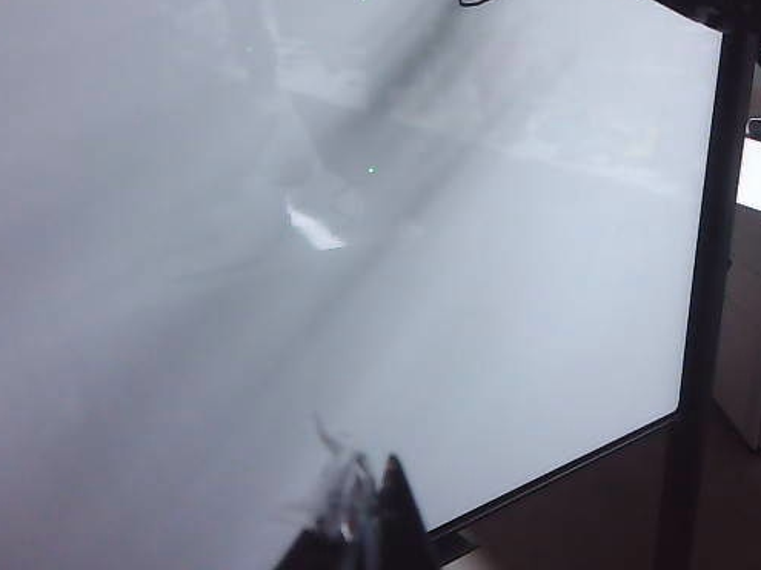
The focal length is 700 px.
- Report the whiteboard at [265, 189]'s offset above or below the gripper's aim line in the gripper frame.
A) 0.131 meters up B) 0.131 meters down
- B
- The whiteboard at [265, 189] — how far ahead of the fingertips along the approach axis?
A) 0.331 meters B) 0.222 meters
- A
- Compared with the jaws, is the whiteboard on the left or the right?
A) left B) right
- A
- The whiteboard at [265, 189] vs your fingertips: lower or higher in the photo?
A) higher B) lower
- A
